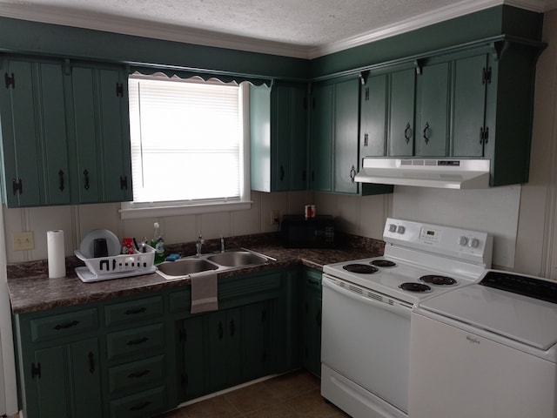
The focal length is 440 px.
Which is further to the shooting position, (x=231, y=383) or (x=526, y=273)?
(x=231, y=383)

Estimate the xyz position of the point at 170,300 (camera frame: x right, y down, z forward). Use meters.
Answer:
(-0.65, 0.55, 2.66)

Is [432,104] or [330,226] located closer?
[432,104]

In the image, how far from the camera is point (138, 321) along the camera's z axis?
257 cm

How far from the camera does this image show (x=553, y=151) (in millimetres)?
2340

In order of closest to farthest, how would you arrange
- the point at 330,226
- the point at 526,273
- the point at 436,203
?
the point at 526,273, the point at 436,203, the point at 330,226

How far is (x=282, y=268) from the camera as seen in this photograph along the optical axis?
3.12m

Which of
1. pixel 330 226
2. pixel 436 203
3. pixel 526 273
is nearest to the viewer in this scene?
pixel 526 273

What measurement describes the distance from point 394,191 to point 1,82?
2.51 m

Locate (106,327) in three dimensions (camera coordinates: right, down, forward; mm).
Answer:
(-957, 661, 2473)

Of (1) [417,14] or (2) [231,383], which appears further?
(2) [231,383]

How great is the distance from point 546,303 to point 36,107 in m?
2.83

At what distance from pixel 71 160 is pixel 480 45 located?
235 cm

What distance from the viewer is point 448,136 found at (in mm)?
2490

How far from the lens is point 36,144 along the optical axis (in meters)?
2.50

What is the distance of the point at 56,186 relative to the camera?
8.43ft

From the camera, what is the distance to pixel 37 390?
2.30 metres

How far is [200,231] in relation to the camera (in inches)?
134

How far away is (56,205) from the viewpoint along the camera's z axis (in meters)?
2.58

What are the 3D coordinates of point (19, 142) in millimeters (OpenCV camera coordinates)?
(-1430, -368, 2453)

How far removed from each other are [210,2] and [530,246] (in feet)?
7.09

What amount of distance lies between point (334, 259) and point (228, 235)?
91 centimetres

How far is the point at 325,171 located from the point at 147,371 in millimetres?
1859
